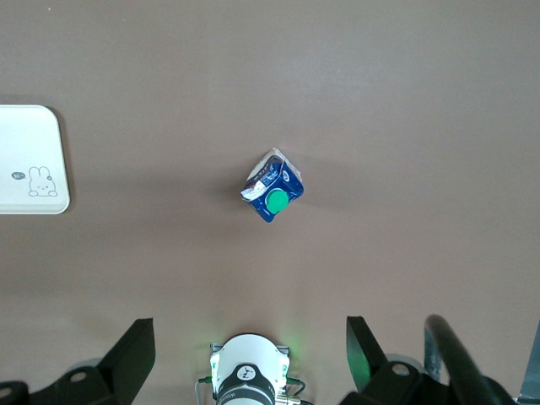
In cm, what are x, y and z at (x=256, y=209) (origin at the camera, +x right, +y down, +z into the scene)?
(-2.3, 0.9, 49.8)

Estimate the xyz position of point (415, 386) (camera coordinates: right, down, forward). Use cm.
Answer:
(4.3, 5.5, 9.7)

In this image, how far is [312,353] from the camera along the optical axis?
79.4cm

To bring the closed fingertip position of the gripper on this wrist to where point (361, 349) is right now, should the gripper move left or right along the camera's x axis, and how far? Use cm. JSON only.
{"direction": "right", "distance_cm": 4.4}

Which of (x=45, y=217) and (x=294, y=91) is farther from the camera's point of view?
(x=45, y=217)

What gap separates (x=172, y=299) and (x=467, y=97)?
2.494ft

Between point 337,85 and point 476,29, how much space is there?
0.270 meters

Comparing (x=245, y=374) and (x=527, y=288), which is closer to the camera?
(x=245, y=374)

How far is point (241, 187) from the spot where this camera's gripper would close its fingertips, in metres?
0.530

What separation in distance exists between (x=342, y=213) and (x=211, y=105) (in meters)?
0.349

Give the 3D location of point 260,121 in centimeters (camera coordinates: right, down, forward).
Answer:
(-2.3, -16.2, 64.7)

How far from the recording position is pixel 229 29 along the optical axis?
0.602m

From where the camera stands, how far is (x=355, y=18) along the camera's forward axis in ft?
1.954

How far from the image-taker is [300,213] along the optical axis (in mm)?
698

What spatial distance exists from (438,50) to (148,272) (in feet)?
2.463

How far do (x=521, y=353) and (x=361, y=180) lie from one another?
605mm

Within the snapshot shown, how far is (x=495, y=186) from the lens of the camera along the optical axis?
2.227 feet

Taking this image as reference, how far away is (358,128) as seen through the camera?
0.649m

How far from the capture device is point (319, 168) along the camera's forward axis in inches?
26.43

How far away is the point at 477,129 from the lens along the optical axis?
648 millimetres

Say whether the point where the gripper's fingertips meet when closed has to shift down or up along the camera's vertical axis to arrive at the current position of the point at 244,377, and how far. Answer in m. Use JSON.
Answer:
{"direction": "down", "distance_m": 0.292}

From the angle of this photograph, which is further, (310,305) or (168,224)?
(310,305)

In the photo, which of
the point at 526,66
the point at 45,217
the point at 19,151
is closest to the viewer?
the point at 526,66

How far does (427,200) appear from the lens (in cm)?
68.8

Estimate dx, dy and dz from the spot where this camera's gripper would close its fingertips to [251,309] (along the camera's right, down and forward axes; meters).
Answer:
(-0.036, 0.186, 0.598)

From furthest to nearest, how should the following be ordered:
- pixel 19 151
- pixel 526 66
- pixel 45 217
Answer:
pixel 45 217, pixel 19 151, pixel 526 66

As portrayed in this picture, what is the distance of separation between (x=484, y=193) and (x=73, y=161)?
86.1 cm
